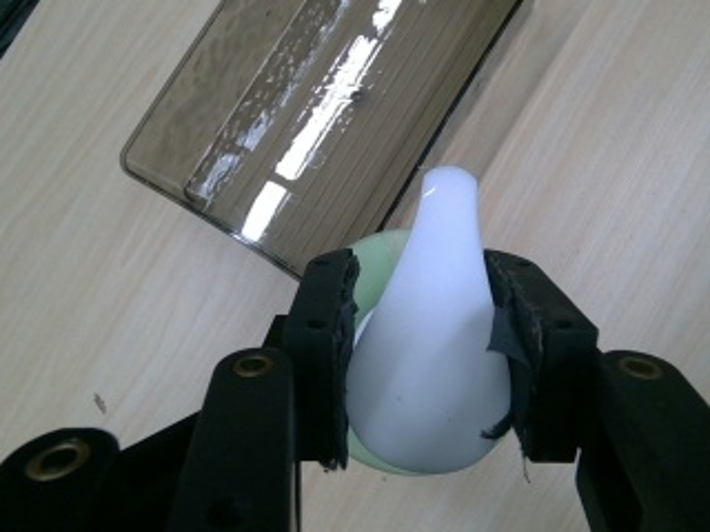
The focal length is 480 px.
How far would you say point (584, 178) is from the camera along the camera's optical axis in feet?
1.081

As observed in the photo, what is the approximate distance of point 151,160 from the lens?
1.023ft

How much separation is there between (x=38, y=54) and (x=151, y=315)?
0.756ft

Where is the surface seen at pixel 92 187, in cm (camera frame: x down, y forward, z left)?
(-6.0, 37.4, 19.9)

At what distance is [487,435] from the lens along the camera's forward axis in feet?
0.305

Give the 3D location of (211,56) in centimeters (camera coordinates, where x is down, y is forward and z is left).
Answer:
(-13.1, 30.5, 8.9)

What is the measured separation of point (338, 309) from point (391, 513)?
289 millimetres

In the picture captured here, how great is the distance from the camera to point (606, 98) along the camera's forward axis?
33.3 cm

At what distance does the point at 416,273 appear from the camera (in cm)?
10.4

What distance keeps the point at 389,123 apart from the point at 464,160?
0.201 ft

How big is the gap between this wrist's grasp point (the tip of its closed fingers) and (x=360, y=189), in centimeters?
24.4

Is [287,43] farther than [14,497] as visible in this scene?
Yes

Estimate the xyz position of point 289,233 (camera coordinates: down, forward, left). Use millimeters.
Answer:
(-23, 352, 47)

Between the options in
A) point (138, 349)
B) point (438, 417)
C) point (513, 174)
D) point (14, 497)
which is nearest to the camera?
point (14, 497)

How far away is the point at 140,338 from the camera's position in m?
0.358

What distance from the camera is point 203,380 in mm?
349

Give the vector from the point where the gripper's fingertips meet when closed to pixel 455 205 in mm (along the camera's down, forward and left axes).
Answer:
(-23, 5, -10)

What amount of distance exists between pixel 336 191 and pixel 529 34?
181mm

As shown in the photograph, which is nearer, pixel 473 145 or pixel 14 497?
pixel 14 497

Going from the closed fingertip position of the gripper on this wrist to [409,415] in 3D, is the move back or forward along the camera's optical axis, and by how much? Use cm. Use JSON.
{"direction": "back", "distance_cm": 2.1}

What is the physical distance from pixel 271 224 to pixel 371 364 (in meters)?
0.269

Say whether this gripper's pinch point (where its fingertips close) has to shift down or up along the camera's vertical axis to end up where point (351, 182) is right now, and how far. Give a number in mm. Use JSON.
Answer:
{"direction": "up", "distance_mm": 68}

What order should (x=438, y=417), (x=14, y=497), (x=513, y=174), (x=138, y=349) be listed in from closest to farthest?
(x=14, y=497), (x=438, y=417), (x=513, y=174), (x=138, y=349)

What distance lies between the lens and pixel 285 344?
80 mm

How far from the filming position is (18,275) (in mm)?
374

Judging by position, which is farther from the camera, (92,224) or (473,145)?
(92,224)

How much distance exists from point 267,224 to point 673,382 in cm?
31.1
